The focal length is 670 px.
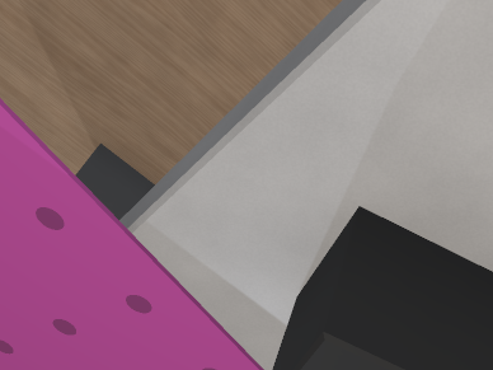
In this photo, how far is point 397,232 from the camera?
193 millimetres

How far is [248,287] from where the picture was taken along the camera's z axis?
23.7 centimetres

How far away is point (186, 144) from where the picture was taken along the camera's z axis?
113.2 centimetres

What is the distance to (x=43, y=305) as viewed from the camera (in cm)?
28.1

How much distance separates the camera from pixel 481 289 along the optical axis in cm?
18.8

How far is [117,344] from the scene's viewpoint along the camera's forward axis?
0.284m

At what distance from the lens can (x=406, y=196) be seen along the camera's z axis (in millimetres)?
189

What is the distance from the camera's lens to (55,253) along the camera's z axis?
255mm

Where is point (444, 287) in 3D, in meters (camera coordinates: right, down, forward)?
(0.056, 0.029, 0.184)
